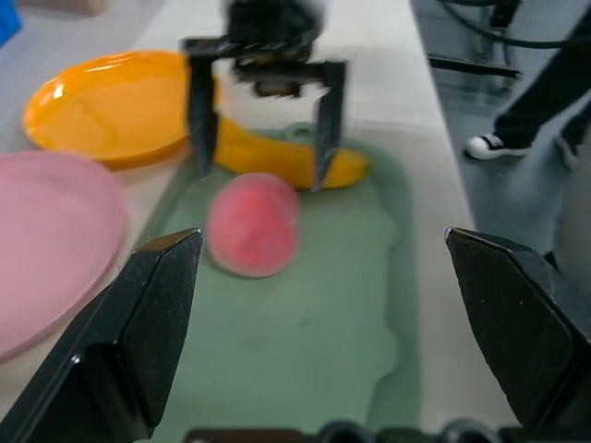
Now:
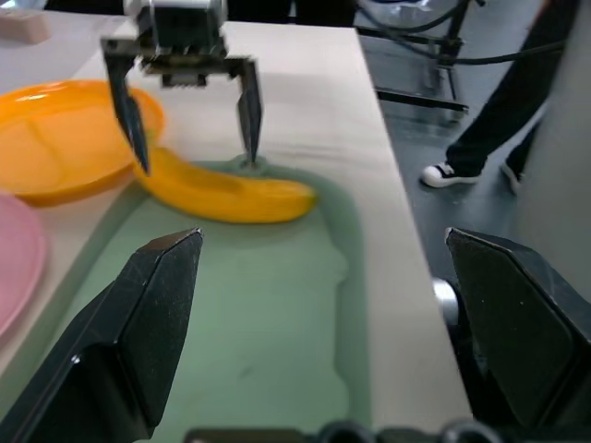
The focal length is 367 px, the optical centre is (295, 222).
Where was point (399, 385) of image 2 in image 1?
[445, 342]
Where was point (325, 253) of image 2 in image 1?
[376, 219]
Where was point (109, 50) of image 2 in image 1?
moved
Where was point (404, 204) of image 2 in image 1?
[455, 174]
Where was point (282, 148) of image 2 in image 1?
hidden
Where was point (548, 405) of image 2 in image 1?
on the gripper
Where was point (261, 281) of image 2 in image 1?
[317, 243]
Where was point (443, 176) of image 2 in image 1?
[490, 148]
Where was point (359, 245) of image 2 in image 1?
[409, 212]
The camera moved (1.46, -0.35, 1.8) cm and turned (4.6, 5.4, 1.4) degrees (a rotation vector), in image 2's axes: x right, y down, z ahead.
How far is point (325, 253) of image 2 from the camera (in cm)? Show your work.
In image 1: (376, 219)
Lens distortion: small
Corrected for the turn = (376, 219) rotated by (-4.6, -5.4, -1.4) degrees = (341, 247)
Shift in x = 341 - 325 = 16 px
Pixels from centre = 341 - 295 = 46 px
Depth = (focal length * move right - pixels from centre * move ahead) / shift = (367 * 1.46 - 46 * 1.8) / 16 = (535.82 - 82.8) / 16 = 453.02 / 16 = 28.3 cm
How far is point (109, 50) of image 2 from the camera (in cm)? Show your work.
In image 1: it moved, so can't triangulate
Estimated depth ≈ 23.4 cm
